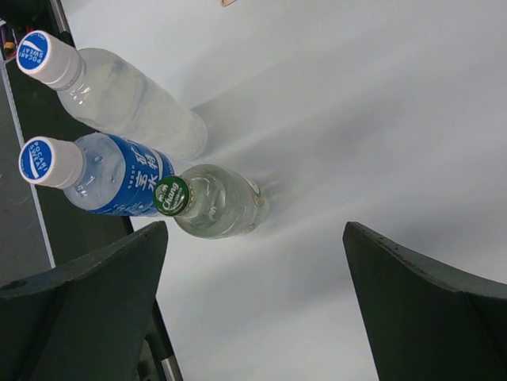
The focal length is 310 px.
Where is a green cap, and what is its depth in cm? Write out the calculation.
Position in the image: (171, 194)
Endpoints: (171, 176), (171, 216)
Size in the image = 216 - 176 = 40 px
Physical size ≈ 2.6 cm
Distance = focal length · physical size / size in the image = 310 · 2.6 / 40 = 20.1 cm
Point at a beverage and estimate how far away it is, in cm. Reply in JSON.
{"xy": [104, 93], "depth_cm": 23.2}
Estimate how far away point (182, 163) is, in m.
0.39
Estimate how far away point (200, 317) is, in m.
0.37
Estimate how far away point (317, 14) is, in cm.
36.5
